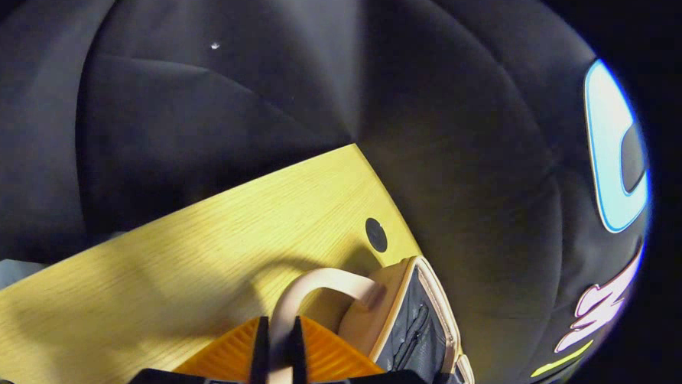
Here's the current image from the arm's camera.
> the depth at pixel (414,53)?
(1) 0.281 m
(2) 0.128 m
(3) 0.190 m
(1) 0.281 m
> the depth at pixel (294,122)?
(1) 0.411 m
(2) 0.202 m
(1) 0.411 m
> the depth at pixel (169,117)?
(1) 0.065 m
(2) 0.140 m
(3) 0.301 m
(3) 0.301 m
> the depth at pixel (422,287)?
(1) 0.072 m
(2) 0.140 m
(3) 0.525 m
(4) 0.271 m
(4) 0.271 m
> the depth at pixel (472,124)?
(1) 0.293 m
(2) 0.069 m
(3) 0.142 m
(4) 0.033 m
(1) 0.293 m
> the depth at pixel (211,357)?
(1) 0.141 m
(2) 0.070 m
(2) 0.070 m
